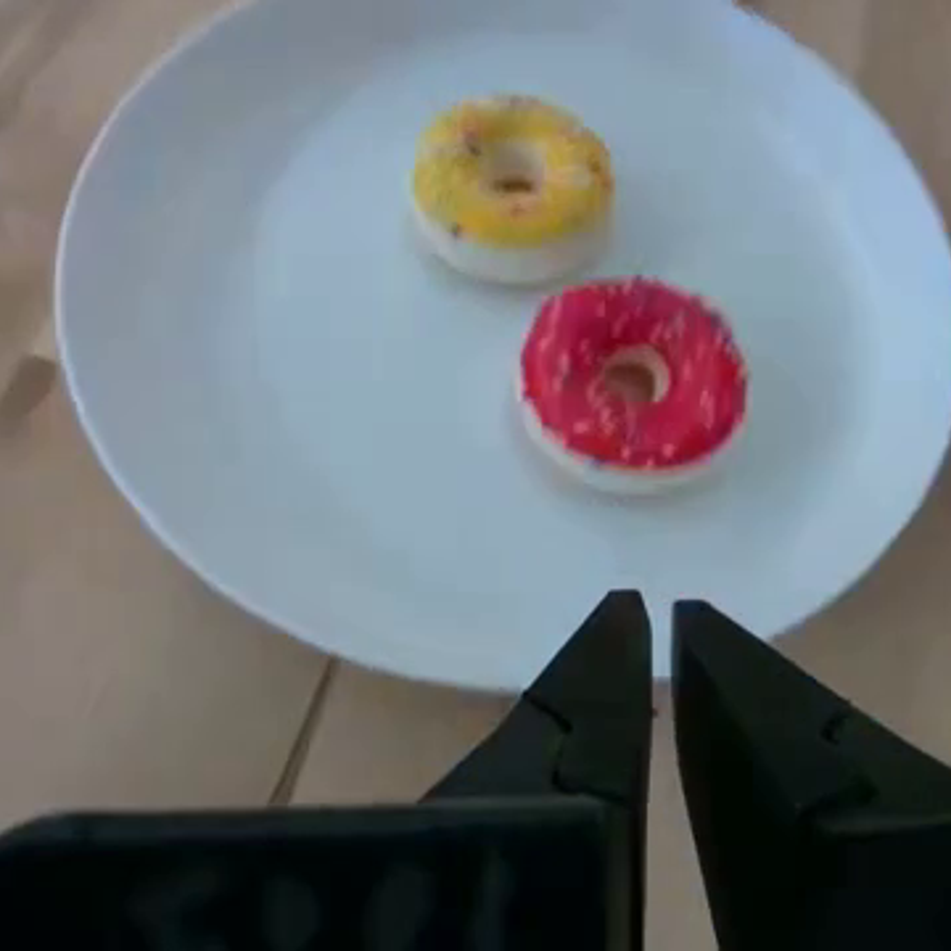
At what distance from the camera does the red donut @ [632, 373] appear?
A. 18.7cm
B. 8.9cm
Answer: A
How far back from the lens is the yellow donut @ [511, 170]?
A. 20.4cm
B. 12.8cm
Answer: A
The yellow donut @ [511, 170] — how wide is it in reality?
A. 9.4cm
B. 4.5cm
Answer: B
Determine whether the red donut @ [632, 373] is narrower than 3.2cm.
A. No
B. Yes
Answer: A
